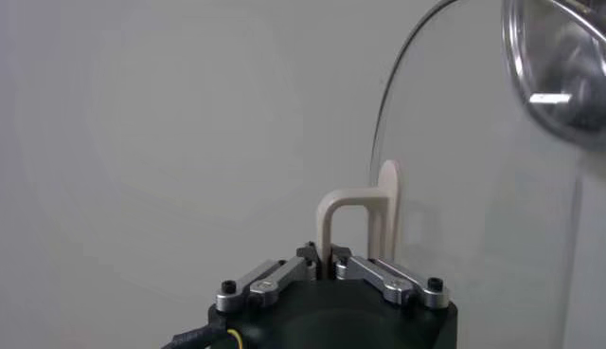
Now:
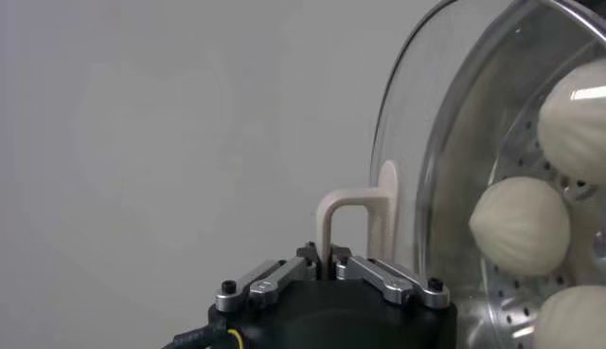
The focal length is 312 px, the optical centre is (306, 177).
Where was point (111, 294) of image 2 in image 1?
[203, 186]
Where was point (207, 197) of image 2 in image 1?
[277, 81]
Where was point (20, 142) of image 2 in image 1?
[111, 58]
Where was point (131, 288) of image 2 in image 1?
[219, 179]
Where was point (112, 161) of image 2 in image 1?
[187, 61]
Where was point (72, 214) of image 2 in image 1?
[161, 117]
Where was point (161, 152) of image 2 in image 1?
[229, 44]
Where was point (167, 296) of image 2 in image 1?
[251, 182]
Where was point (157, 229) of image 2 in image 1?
[235, 120]
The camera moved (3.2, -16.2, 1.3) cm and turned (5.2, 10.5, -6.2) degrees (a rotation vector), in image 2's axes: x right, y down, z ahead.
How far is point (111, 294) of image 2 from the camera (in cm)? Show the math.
In image 1: (203, 186)
Lens distortion: small
Corrected for the turn = (203, 186) rotated by (-5.2, -10.5, 6.2) degrees = (132, 201)
Disparity in y = 201 - 294 = -93 px
Pixels from centre = 201 - 177 = 24 px
Depth = (focal length * move down - pixels from centre * move ahead) / disparity = (312 * (-16.2) - 24 * 1.3) / (-93) = (-5054.4 - 31.2) / (-93) = -5085.6 / (-93) = 54.7 cm
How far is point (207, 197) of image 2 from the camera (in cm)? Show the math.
In image 1: (277, 81)
Lens distortion: small
Corrected for the turn = (277, 81) rotated by (-5.2, -10.5, 6.2) degrees = (228, 103)
Disparity in y = 103 - 197 = -94 px
Pixels from centre = 103 - 177 = -74 px
Depth = (focal length * move down - pixels from centre * move ahead) / disparity = (312 * (-16.2) - (-74) * 1.3) / (-94) = (-5054.4 - (-96.2)) / (-94) = -4958.2 / (-94) = 52.7 cm
